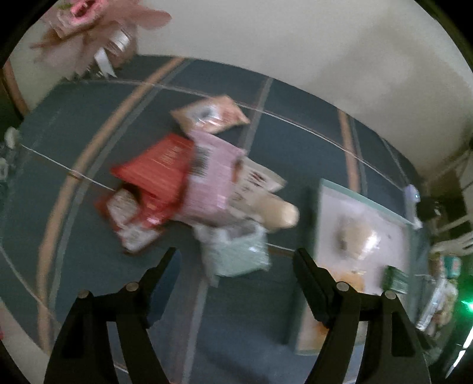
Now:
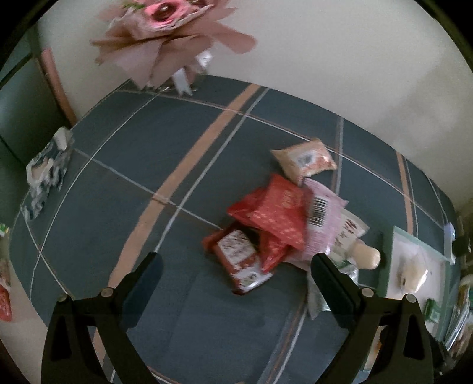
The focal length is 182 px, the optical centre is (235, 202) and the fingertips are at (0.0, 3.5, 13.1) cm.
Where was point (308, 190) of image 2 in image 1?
[192, 141]
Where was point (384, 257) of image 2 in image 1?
[311, 214]
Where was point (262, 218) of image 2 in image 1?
[132, 173]
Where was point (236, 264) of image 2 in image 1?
[120, 223]
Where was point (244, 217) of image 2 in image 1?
[118, 174]
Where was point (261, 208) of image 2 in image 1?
[133, 164]
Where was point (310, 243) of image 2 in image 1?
[191, 196]
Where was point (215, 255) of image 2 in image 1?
[107, 216]
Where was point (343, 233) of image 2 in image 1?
[247, 186]
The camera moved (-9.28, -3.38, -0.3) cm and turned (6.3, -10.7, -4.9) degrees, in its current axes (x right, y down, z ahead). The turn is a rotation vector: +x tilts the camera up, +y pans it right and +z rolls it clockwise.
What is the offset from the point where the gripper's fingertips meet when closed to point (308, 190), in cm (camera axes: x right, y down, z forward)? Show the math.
In image 1: (192, 141)
Lens distortion: too large to triangulate
Depth ~ 20.7 cm
Right of the camera ~ 8.9 cm
Down from the camera ~ -1.4 cm
Offset = (right, down, depth) - fingertips = (8.9, -1.4, 20.7) - (0.0, 3.5, 13.1) = (8.9, -4.9, 7.6) cm
Is that point where the fingertips would close? no
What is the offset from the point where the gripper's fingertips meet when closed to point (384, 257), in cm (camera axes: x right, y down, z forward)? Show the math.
In image 1: (311, 214)
Lens distortion: too large to triangulate
Depth ~ 20.6 cm
Right of the camera ~ 23.6 cm
Down from the camera ~ 8.7 cm
Offset = (right, down, depth) - fingertips = (23.6, 8.7, 20.6) - (0.0, 3.5, 13.1) = (23.6, 5.2, 7.5) cm
Is that point where the fingertips would close? no
